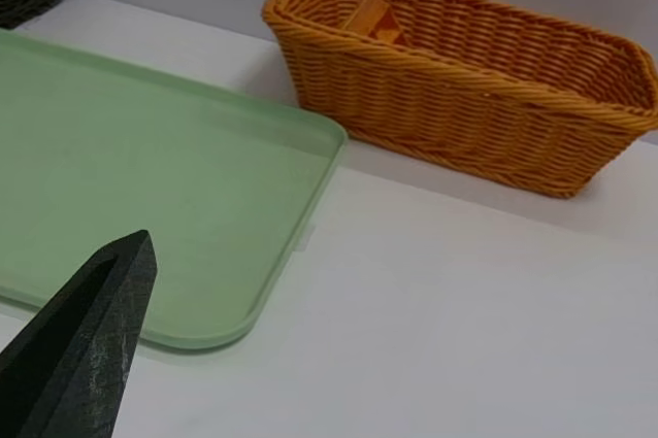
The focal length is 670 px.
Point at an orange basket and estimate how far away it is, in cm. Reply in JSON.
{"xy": [510, 123], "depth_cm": 46.1}
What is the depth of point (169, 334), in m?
0.313
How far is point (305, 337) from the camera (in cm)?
33.9
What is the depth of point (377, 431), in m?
0.301
